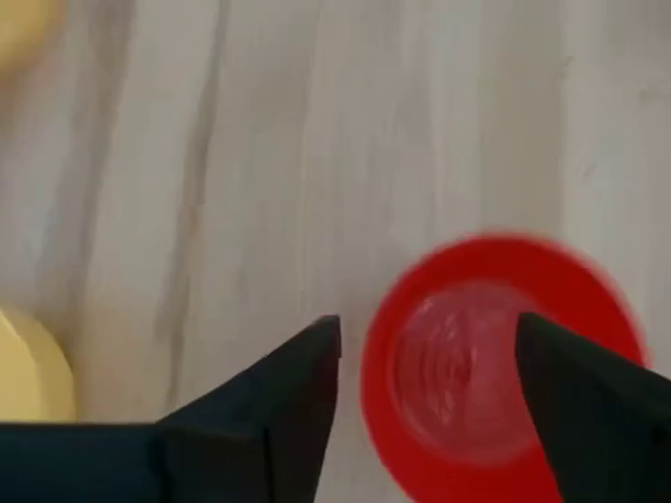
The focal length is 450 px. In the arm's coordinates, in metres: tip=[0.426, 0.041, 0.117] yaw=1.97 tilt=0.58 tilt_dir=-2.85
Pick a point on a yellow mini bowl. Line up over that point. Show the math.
Yellow mini bowl: pixel (2, 375)
Spot straight below the gripper: (388, 342)
Error right in the picture ≈ -0.170 m
Error up in the picture ≈ -0.015 m
Picture right, in the arm's axes = (cos(yaw), sin(yaw)) = (cos(1.97), sin(1.97)) = (-0.389, 0.921)
Picture up, in the arm's axes = (-sin(yaw), cos(yaw)) = (-0.921, -0.389)
Move = error right * picture right + error up * picture up = -0.170 * (-0.389, 0.921) + (-0.015) * (-0.921, -0.389) = (0.080, -0.151) m
New position = tip + move = (0.426, 0.041) + (0.080, -0.151) = (0.506, -0.110) m
Length of the move = sqrt(0.080^2 + (-0.151)^2) = 0.171 m
Lined up before the move (within 0.02 m)? 0.171 >= 0.02, so no
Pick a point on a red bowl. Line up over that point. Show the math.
Red bowl: pixel (516, 263)
Spot straight below the gripper: (388, 342)
Error right in the picture ≈ 0.059 m
Error up in the picture ≈ 0.036 m
Picture right, in the arm's axes = (cos(yaw), sin(yaw)) = (cos(1.97), sin(1.97)) = (-0.389, 0.921)
Picture up, in the arm's axes = (-sin(yaw), cos(yaw)) = (-0.921, -0.389)
Move = error right * picture right + error up * picture up = 0.059 * (-0.389, 0.921) + 0.036 * (-0.921, -0.389) = (-0.056, 0.040) m
New position = tip + move = (0.426, 0.041) + (-0.056, 0.040) = (0.370, 0.081) m
Length of the move = sqrt((-0.056)^2 + 0.040^2) = 0.069 m
Lined up before the move (within 0.02 m)? 0.069 >= 0.02, so no
